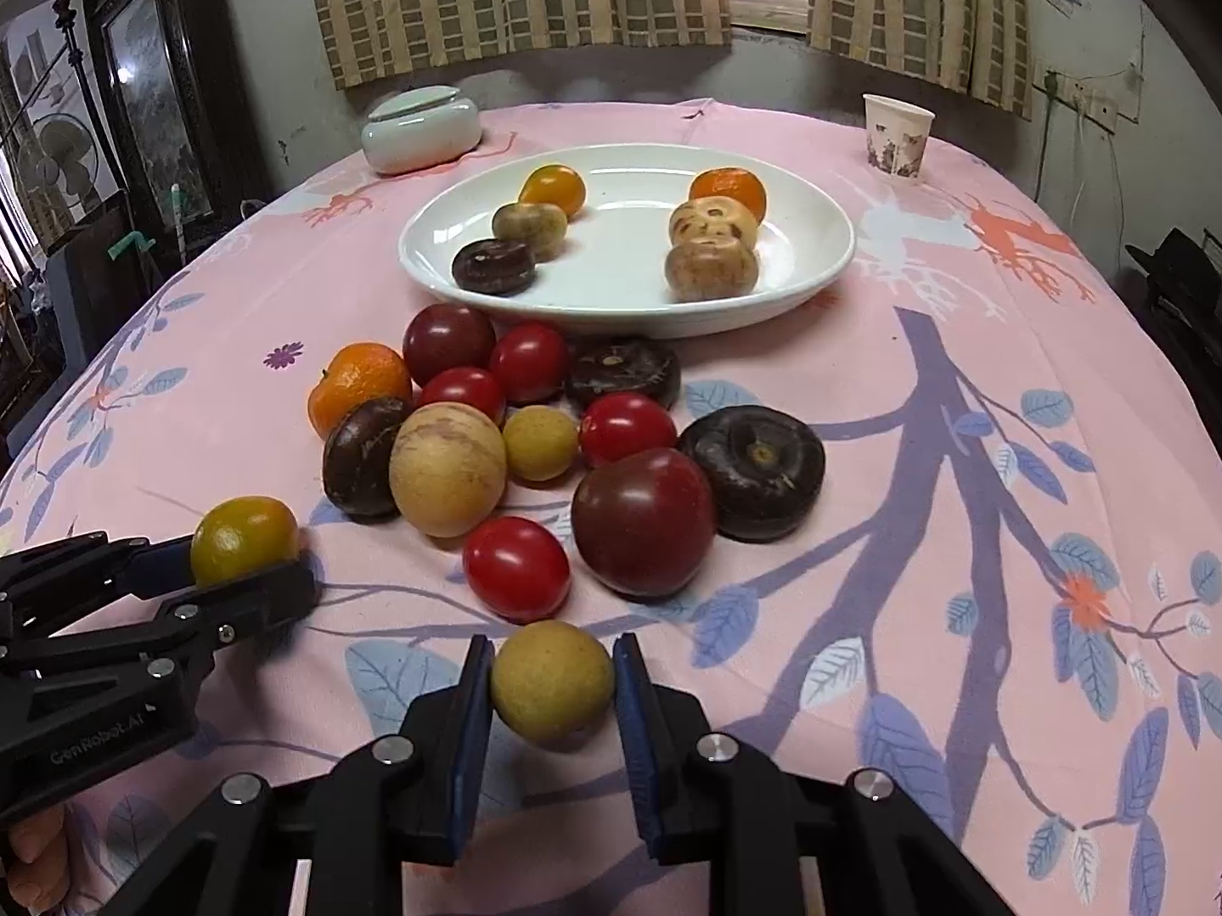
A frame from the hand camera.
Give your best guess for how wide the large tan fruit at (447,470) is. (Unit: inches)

1.4 in

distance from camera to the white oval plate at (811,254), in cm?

23.5 cm

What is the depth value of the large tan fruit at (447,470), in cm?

14.7 cm

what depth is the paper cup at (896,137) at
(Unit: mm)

300 mm

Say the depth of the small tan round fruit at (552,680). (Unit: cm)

10.9 cm

